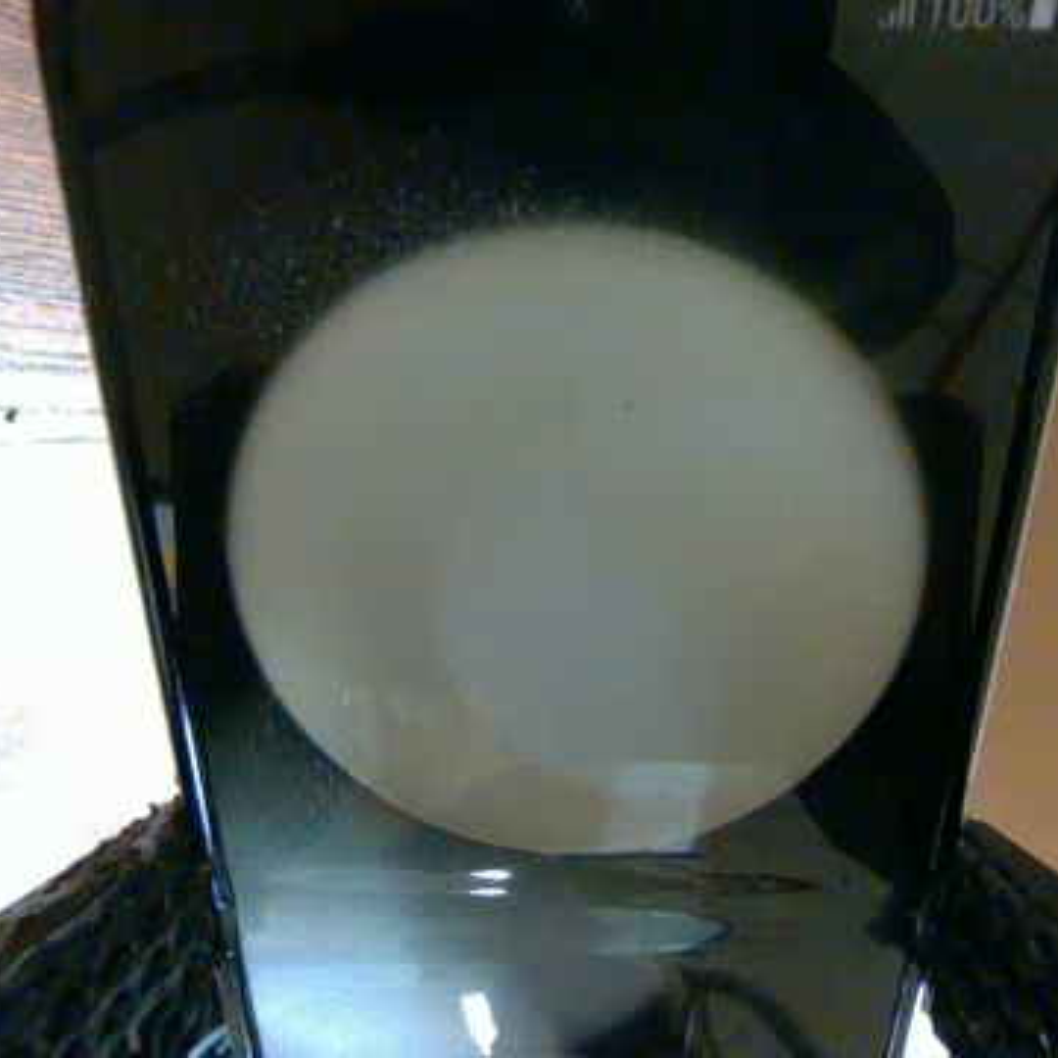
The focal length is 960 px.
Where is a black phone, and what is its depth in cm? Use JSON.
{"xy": [844, 145], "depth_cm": 6.9}
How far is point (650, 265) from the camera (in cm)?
7.1
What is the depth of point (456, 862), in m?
0.09
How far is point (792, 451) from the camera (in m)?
0.08
